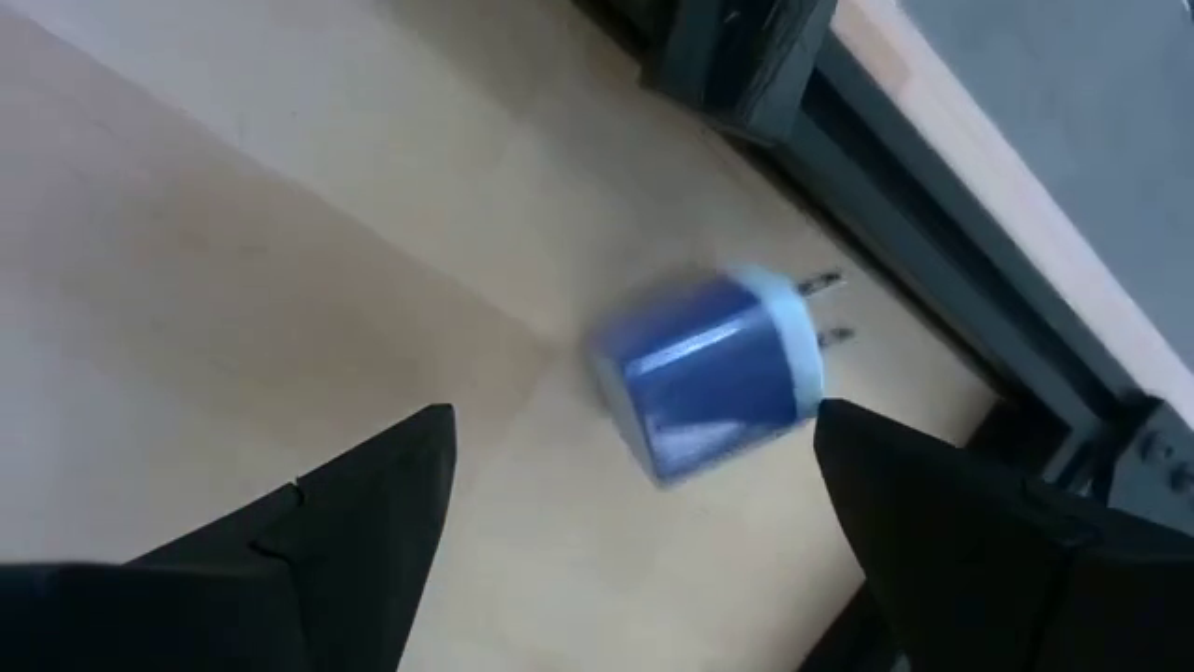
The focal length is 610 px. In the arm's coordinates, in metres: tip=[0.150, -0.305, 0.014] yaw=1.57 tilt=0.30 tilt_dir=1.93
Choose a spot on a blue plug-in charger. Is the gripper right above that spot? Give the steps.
Blue plug-in charger: pixel (709, 370)
Spot straight below the gripper: (653, 435)
Offset right in the picture ≈ 0.008 m
Offset up in the picture ≈ 0.013 m
Picture right, in the arm's axes = (cos(yaw), sin(yaw)) = (cos(1.57), sin(1.57)) = (0.001, 1.000)
Picture up, in the arm's axes = (-sin(yaw), cos(yaw)) = (-1.000, 0.001)
Move = offset right × picture right + offset up × picture up = 0.008 × (0.001, 1.000) + 0.013 × (-1.000, 0.001) = (-0.013, 0.008) m
Goal = tip + move = (0.150, -0.305) + (-0.013, 0.008) = (0.137, -0.297) m
Length of the move = √((-0.013)² + 0.008²) = 0.015 m
Lined up (within 0.02 m)? 0.015 < 0.02, so yes
